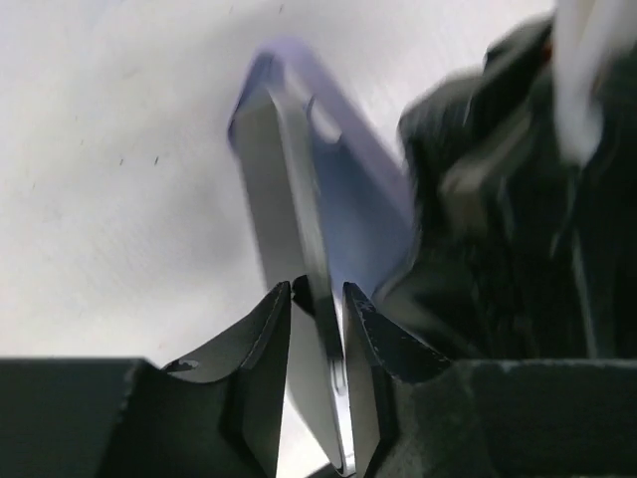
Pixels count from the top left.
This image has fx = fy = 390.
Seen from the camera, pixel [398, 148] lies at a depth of 0.231m.
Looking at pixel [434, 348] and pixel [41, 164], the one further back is pixel [41, 164].
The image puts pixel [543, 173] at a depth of 0.062m.
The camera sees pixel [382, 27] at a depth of 0.215m.
